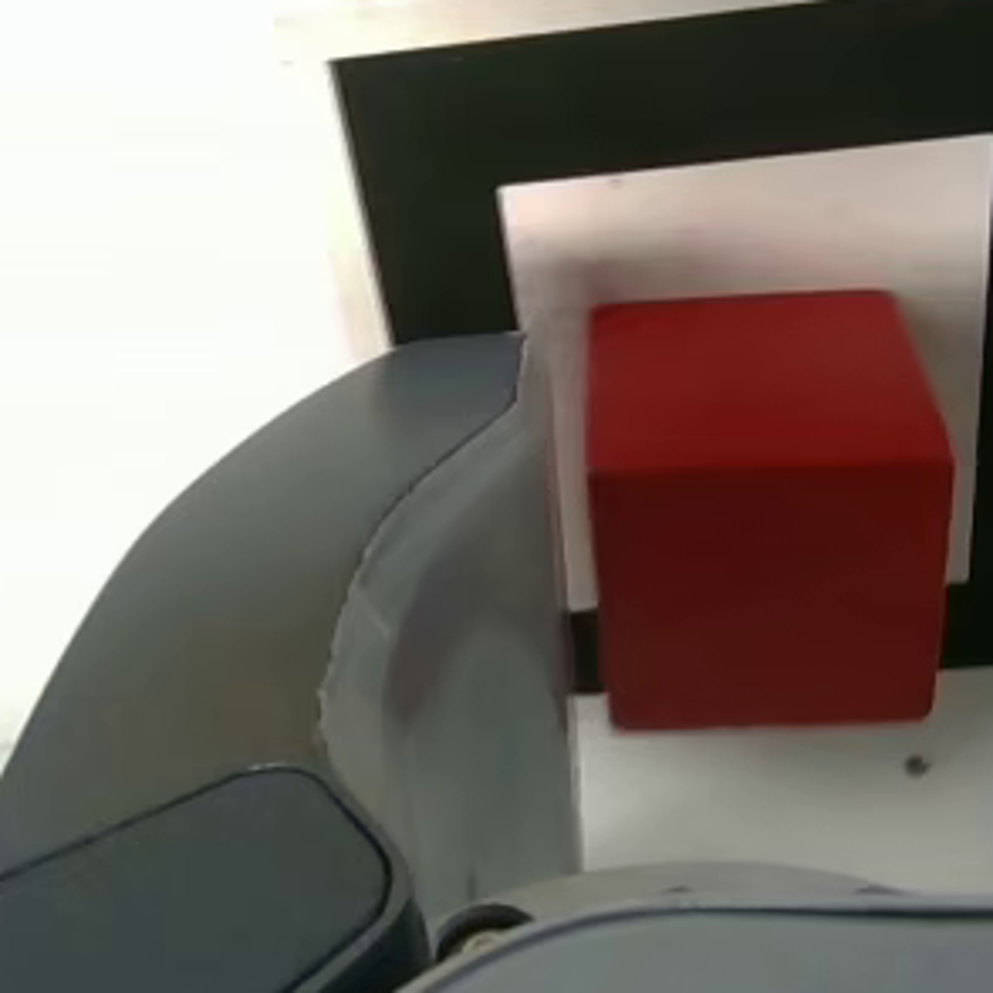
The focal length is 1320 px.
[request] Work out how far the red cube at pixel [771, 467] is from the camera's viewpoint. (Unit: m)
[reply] Approximately 0.142 m.
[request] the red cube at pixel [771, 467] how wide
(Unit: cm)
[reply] Approximately 3.9 cm.
